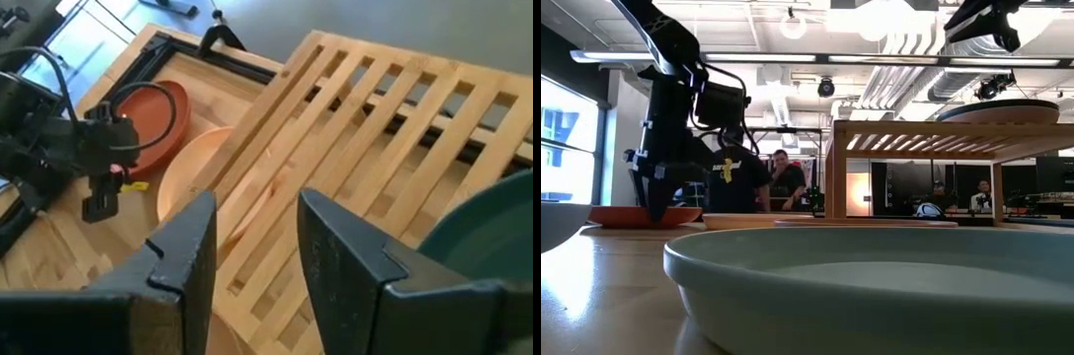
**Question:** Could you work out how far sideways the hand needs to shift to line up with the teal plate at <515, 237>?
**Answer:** 0.134 metres right

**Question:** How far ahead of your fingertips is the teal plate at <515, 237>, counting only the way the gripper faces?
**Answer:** around 0.069 metres

